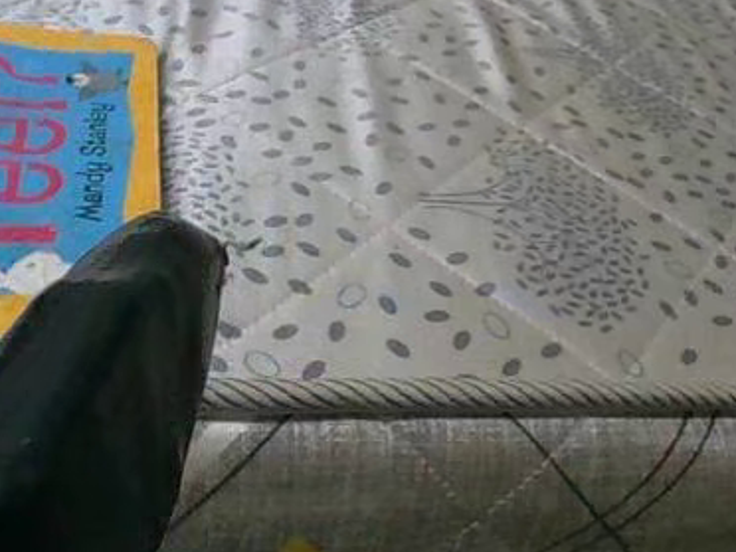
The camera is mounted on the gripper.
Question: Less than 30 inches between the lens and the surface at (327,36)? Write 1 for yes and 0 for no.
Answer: 1

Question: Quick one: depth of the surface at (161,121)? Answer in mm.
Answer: 317

